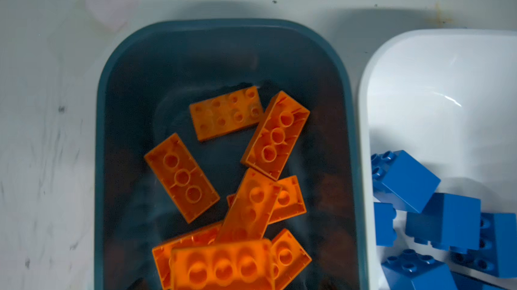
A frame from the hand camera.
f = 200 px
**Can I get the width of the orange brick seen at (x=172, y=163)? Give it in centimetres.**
3.2 cm

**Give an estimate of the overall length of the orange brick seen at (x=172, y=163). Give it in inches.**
2.6 in

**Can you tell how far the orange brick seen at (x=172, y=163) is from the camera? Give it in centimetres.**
17.1 cm

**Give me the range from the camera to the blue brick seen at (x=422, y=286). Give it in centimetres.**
15.8 cm

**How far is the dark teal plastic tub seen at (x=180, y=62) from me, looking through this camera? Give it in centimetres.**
16.5 cm

